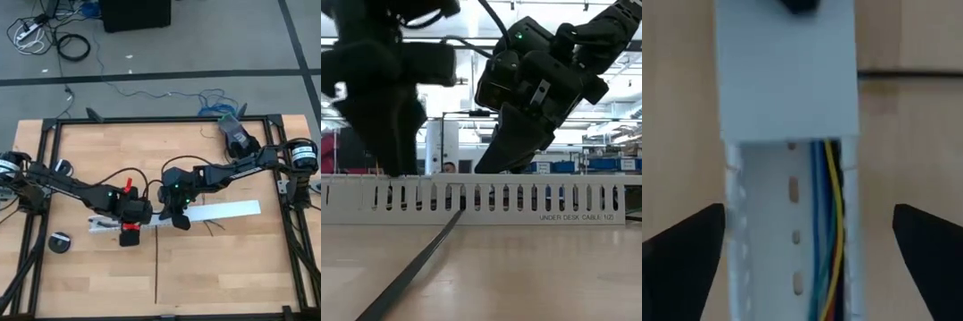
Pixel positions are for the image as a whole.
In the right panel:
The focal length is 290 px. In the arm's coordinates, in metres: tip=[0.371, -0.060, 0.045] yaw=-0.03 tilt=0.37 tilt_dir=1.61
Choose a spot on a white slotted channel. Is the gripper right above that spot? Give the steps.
White slotted channel: at (773, 214)
Where the gripper would land: (809, 204)
Gap right in the picture ≈ -0.017 m
Gap up in the picture ≈ -0.005 m
Picture right, in the arm's axes = (cos(yaw), sin(yaw)) = (cos(-0.03), sin(-0.03)) = (1.000, -0.030)
Picture up, in the arm's axes = (-sin(yaw), cos(yaw)) = (0.030, 1.000)
Move = gap right × picture right + gap up × picture up = -0.017 × (1.000, -0.030) + (-0.005) × (0.030, 1.000) = (-0.017, -0.004) m
Target = tip + move = (0.371, -0.060) + (-0.017, -0.004) = (0.354, -0.064) m
Distance to move = √((-0.017)² + (-0.004)²) = 0.017 m
Lined up (within 0.02 m)? 0.017 < 0.02, so yes
